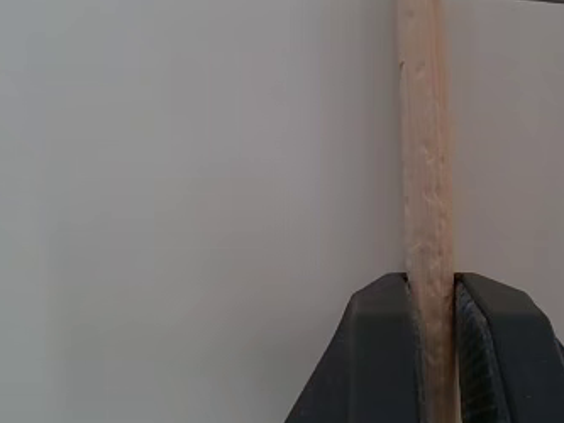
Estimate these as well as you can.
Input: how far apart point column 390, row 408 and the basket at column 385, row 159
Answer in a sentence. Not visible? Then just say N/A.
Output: N/A
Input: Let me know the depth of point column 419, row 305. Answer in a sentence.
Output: That's 0.094 metres.
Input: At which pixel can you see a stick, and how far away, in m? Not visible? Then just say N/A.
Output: column 424, row 124, 0.102 metres
